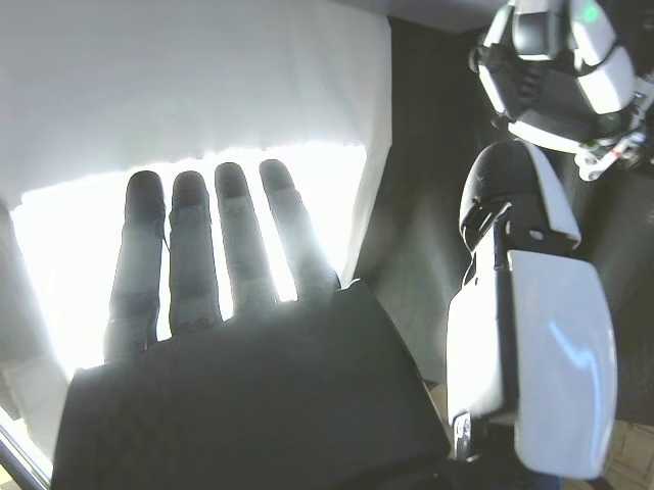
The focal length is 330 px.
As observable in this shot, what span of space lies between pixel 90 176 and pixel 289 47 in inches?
12.91

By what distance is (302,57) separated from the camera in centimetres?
49.1

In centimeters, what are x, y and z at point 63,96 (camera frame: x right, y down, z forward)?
(-27.8, -17.4, 32.2)

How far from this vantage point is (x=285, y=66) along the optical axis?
0.48 metres

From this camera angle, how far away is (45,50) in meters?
0.30

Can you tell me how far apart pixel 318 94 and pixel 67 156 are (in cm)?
36.3

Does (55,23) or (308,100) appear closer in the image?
(55,23)

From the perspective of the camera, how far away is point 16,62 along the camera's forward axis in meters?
0.29

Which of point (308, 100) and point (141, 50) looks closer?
point (141, 50)

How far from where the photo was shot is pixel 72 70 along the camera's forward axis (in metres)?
0.32

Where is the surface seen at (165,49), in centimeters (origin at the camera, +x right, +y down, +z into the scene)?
(-19.5, -25.4, 37.3)

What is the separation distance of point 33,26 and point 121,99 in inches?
3.75

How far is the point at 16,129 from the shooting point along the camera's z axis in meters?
0.30

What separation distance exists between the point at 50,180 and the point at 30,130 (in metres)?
0.05

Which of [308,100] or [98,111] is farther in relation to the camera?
[308,100]

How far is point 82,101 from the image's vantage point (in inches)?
13.16

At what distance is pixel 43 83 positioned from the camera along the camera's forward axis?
0.31m

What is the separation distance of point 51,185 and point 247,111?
259 millimetres

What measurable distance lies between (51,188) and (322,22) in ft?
1.46

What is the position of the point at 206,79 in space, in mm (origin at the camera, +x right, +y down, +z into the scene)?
(-159, -239, 414)

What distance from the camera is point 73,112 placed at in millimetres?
332
